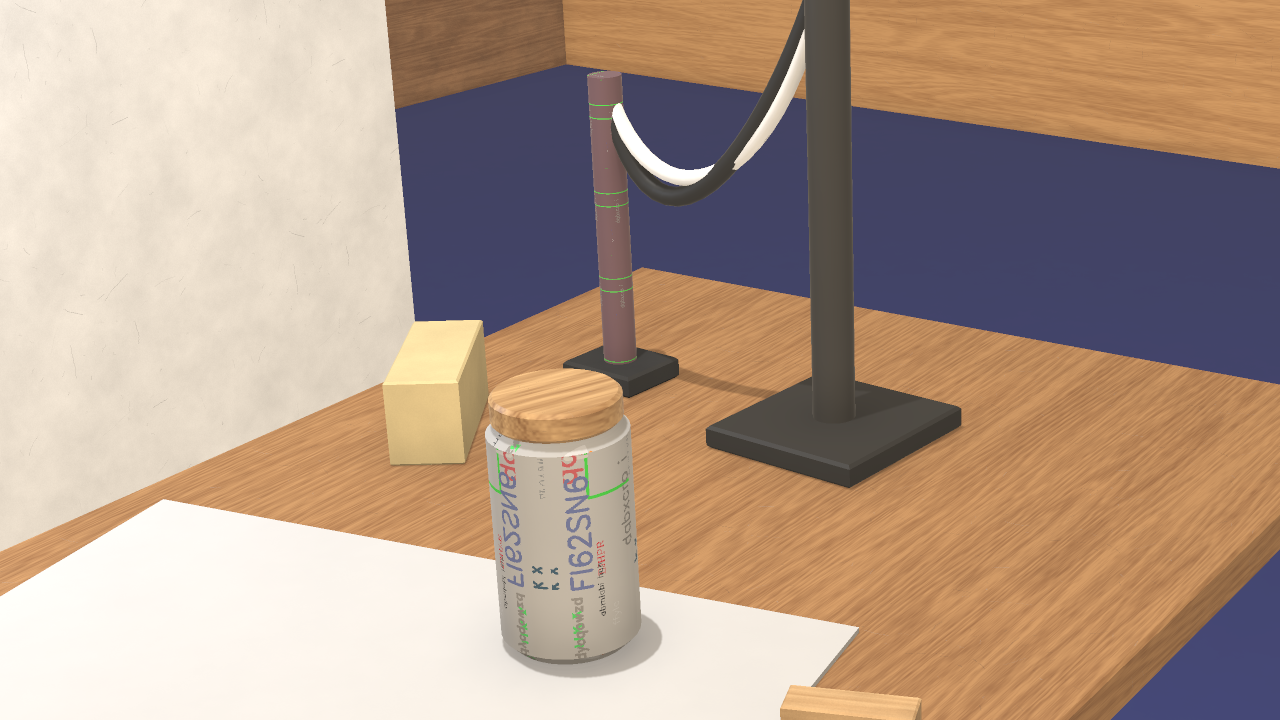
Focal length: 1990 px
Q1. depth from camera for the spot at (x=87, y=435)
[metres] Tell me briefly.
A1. Relative to the camera, the spot at (x=87, y=435) sits at a depth of 1.53 m.

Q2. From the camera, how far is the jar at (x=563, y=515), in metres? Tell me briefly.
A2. The jar at (x=563, y=515) appears at a camera distance of 0.95 m.

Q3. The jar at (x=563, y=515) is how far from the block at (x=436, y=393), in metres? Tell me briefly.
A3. The distance of the block at (x=436, y=393) from the jar at (x=563, y=515) is about 0.29 m.

